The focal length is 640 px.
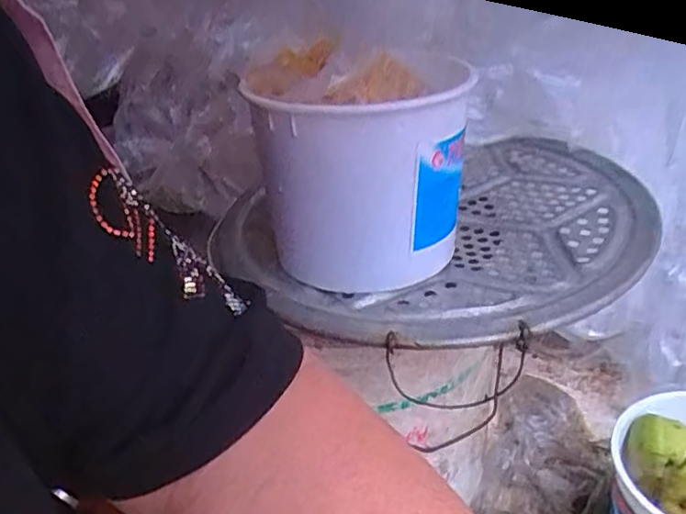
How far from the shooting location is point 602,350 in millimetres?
964

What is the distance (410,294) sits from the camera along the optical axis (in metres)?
0.537

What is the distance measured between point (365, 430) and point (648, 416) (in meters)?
0.553

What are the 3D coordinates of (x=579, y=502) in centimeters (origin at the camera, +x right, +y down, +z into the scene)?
(28.5, 29.6, 77.6)

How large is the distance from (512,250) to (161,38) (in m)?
0.507

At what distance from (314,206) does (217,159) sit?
36.4 centimetres

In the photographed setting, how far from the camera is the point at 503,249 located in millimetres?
591

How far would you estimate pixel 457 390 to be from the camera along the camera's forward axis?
651 millimetres

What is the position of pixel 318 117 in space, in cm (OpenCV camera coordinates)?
(-1.8, -10.0, 46.2)

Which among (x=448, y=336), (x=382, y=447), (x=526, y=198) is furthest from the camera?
(x=526, y=198)

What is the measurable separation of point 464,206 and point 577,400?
42.9 centimetres

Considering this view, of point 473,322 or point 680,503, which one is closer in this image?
point 473,322

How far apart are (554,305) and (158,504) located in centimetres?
35.5

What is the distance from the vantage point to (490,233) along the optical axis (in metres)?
0.628

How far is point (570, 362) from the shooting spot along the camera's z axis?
101.2 cm

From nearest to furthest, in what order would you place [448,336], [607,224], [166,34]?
1. [448,336]
2. [607,224]
3. [166,34]

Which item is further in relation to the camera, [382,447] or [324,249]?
[324,249]

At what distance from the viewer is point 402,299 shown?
1.744ft

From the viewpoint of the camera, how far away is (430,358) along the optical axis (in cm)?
58.4

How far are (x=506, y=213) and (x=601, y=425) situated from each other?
1.254 ft

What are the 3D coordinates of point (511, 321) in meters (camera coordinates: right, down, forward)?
(0.128, 0.049, 0.488)

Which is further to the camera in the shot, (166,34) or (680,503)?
(166,34)

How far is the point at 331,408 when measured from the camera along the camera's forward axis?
0.241 meters
